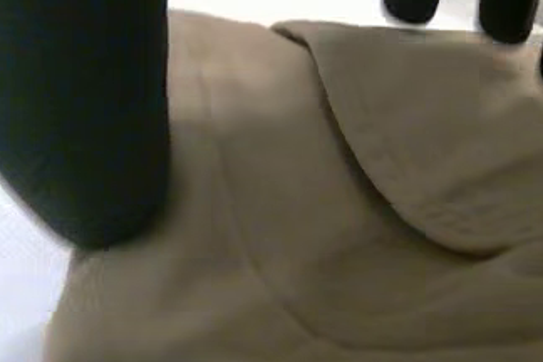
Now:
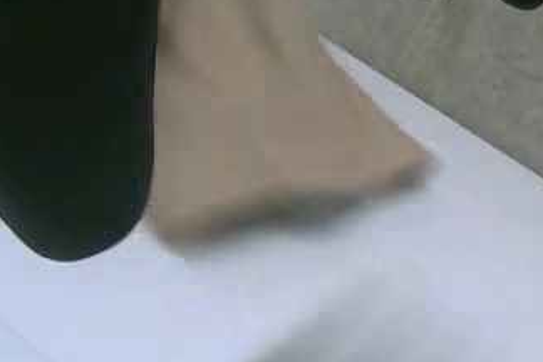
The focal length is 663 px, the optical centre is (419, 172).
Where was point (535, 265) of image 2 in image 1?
out of view
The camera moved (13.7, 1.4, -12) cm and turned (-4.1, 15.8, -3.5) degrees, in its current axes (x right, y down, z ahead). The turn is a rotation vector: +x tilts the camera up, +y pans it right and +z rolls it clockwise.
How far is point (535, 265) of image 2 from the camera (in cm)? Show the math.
Match in image 1: out of view, so can't triangulate
Depth by eye ≈ 52.8 cm
